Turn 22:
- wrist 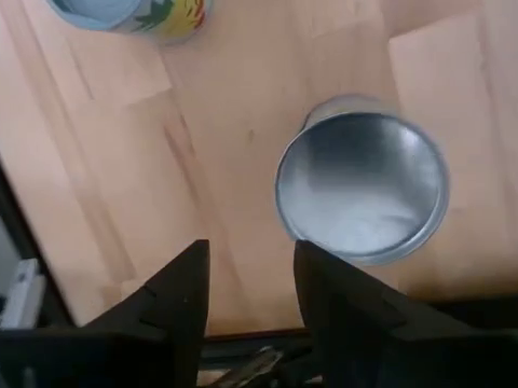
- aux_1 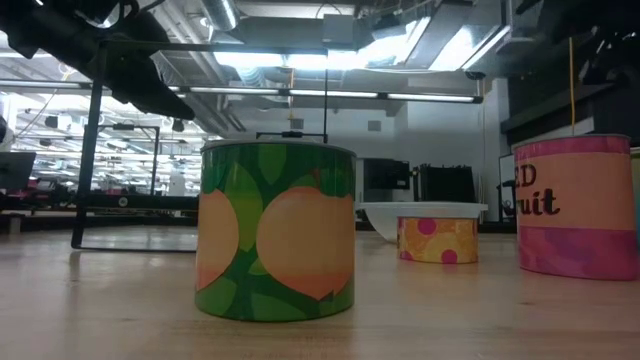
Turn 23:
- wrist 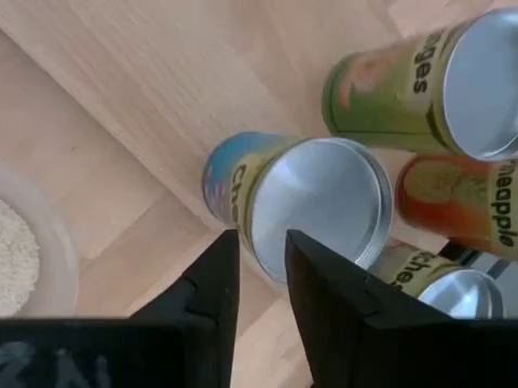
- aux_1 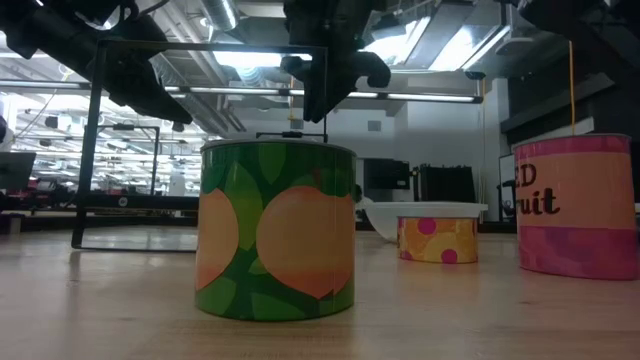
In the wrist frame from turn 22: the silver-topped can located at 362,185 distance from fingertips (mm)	61
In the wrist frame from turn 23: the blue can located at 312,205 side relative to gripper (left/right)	right
